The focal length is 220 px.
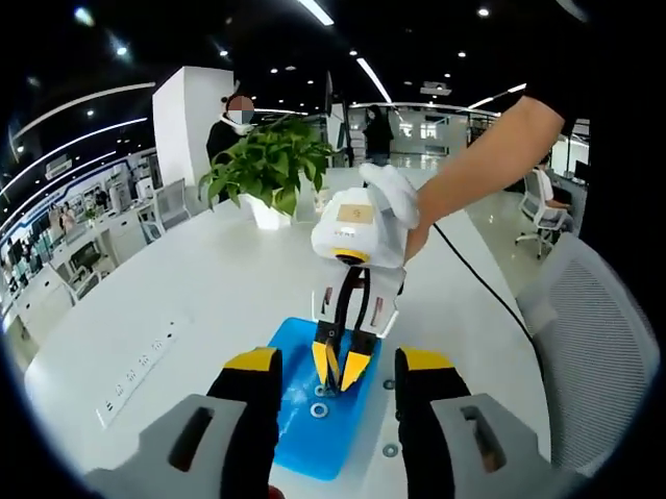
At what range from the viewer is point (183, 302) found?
374mm

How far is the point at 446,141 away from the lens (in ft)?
15.152

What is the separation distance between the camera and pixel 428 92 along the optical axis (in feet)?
13.250

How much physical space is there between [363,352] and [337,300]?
55 millimetres

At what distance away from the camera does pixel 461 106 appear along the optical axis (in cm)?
402.1

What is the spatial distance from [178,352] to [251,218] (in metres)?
0.602

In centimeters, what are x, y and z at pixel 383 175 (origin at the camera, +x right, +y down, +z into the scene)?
(3.5, -5.2, 14.6)

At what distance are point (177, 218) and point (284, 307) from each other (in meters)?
2.364

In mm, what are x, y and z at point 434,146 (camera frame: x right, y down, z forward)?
(2587, -2660, 4790)

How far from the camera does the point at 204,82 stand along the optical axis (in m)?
2.133

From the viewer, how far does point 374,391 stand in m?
0.214

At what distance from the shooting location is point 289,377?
236 mm

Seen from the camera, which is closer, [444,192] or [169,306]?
[444,192]

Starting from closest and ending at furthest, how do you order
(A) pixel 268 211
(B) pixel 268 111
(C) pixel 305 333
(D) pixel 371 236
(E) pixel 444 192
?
(D) pixel 371 236
(E) pixel 444 192
(C) pixel 305 333
(A) pixel 268 211
(B) pixel 268 111

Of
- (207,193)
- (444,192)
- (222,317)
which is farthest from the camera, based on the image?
(207,193)

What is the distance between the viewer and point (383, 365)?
24.6 cm

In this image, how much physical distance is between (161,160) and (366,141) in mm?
4813

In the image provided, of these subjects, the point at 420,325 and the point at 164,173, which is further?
the point at 164,173

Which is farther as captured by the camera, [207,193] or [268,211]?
[268,211]

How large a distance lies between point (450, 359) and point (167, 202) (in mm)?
2628

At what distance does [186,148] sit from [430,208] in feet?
10.685

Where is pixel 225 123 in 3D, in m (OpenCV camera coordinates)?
(-0.767, -0.896, 1.245)

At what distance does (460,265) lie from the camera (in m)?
0.413
